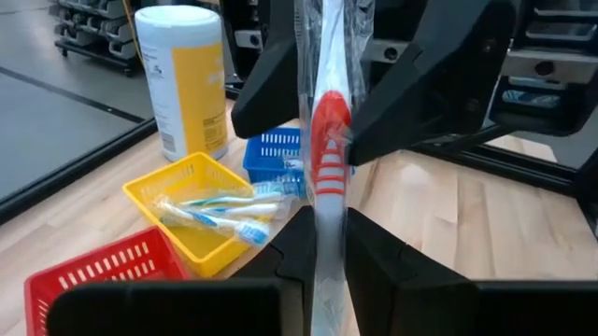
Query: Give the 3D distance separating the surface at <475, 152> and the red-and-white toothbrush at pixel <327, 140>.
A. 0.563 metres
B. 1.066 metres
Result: A
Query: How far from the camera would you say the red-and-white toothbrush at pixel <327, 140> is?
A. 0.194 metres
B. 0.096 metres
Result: B
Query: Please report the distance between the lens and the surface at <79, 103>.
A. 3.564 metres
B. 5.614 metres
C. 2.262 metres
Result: C
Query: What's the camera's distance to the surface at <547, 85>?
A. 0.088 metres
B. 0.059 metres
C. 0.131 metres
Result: C
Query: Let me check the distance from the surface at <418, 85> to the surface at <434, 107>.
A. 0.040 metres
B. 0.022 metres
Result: B
